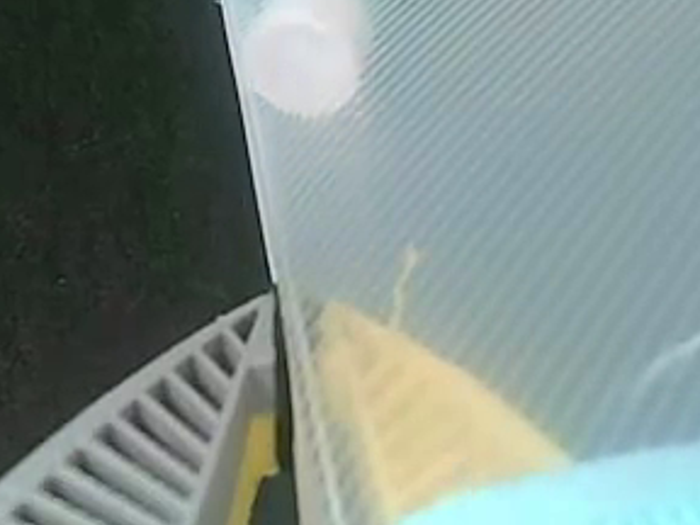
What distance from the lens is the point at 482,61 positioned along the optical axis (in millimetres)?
212

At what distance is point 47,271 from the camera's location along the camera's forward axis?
0.267m

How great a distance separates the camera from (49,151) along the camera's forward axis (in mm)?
261

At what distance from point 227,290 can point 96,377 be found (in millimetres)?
39

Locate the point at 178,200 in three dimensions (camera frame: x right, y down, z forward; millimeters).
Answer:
(-40, -15, 259)

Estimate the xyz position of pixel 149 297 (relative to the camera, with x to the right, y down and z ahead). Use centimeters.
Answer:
(-4.7, 0.8, 26.4)

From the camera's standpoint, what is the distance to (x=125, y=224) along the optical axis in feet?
0.858

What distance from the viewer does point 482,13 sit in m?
0.218

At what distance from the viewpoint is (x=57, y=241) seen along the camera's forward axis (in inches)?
10.43

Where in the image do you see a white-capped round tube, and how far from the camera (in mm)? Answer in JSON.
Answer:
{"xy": [307, 47], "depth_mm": 222}

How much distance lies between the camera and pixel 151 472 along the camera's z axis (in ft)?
0.358

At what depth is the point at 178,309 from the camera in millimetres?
263

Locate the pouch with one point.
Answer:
(698, 144)
